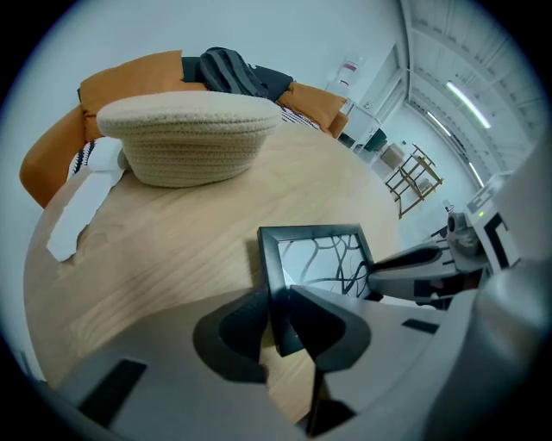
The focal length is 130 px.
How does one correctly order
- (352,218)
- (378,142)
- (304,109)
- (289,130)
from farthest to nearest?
(378,142) > (304,109) > (289,130) > (352,218)

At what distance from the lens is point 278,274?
112 millimetres

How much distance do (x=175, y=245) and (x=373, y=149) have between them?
13.824 feet

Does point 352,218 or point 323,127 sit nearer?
point 352,218

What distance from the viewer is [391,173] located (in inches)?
106.30

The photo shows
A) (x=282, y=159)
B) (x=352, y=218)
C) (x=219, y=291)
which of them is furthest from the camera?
(x=282, y=159)

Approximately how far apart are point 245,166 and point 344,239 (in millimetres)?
164

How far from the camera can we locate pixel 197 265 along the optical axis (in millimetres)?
108

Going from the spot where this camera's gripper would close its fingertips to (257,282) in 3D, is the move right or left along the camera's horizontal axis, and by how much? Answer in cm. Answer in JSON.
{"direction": "left", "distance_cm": 2.5}

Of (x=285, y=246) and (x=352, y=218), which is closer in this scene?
(x=285, y=246)

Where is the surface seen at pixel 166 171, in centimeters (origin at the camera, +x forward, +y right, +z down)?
(11.4, -12.1, -5.4)

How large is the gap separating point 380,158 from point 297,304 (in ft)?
16.13

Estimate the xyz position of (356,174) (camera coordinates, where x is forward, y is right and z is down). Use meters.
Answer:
(0.335, 0.239, -0.136)

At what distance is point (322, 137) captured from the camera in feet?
1.38

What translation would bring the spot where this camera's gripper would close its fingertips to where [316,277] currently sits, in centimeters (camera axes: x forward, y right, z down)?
(1.3, 3.5, 0.5)

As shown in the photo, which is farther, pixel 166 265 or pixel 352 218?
pixel 352 218

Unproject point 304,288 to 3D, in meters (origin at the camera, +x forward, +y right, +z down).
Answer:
(0.096, 0.024, 0.055)

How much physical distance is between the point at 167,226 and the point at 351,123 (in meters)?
2.84

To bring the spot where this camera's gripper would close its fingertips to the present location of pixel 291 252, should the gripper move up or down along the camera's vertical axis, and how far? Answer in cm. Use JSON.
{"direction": "up", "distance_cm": 2.2}

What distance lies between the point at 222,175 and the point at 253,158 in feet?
0.17

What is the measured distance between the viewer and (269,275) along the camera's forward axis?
0.11 metres

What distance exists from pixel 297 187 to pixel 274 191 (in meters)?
0.05

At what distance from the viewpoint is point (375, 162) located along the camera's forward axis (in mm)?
2517

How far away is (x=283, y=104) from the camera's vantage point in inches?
32.11

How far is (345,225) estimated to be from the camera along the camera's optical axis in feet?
0.50

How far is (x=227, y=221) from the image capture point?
5.53 inches

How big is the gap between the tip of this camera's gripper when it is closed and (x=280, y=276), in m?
0.004
